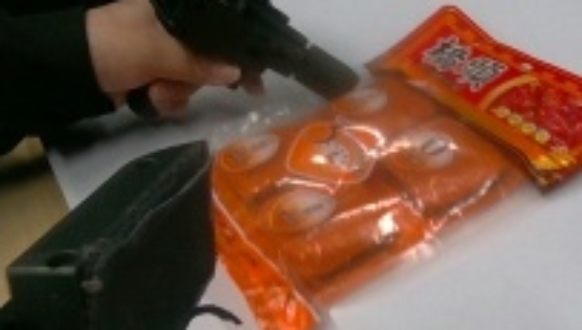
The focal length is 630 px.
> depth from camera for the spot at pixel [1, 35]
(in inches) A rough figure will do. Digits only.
16
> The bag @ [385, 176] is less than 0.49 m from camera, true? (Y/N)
Y
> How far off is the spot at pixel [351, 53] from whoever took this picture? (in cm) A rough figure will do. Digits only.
50
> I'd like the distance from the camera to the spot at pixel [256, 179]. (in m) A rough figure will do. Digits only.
0.37
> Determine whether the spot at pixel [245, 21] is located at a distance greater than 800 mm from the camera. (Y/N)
N
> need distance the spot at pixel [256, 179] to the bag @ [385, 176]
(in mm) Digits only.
75
